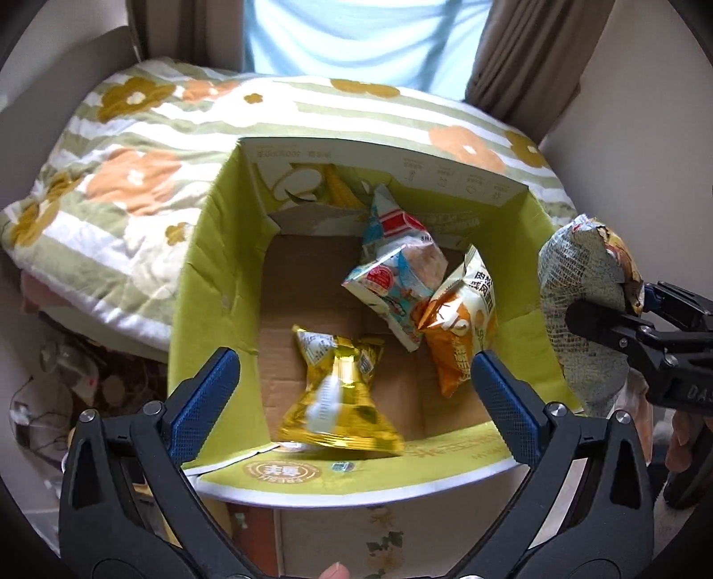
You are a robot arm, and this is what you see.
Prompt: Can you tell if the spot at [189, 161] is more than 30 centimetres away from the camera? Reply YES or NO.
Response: YES

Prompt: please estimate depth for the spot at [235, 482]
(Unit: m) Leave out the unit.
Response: 0.092

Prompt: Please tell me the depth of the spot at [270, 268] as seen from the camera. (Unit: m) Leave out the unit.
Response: 0.272

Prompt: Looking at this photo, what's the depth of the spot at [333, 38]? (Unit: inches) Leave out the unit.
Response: 35.6

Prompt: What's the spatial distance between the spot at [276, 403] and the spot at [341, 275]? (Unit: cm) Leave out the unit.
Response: 14.2

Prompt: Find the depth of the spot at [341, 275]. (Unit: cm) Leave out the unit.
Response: 28.4

